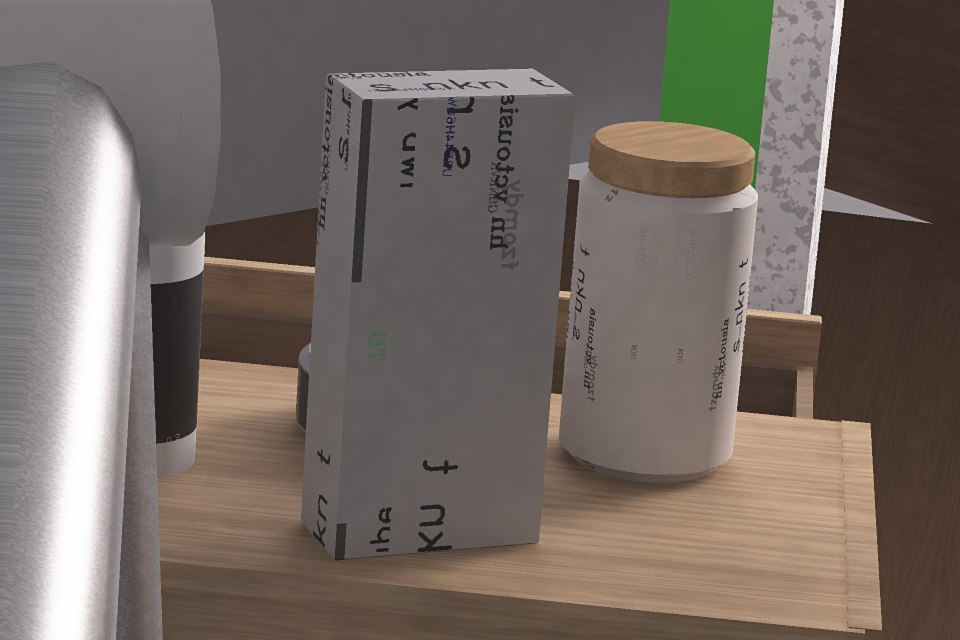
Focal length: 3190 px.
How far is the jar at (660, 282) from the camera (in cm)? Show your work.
Physical size ≈ 14.9 cm
Opposite edges: (644, 481), (674, 123)
Size in the image = √((674 - 644)² + (481 - 123)²) = 359 px
Distance from the camera = focal length · physical size / size in the image = 3190 · 14.9 / 359 = 132.4 cm
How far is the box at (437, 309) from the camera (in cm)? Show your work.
Physical size ≈ 18.5 cm
Opposite edges: (424, 552), (451, 71)
Size in the image = √((451 - 424)² + (552 - 71)²) = 482 px
Distance from the camera = focal length · physical size / size in the image = 3190 · 18.5 / 482 = 122.4 cm
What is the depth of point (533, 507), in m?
1.234
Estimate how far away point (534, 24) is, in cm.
589.3
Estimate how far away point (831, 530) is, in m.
1.276
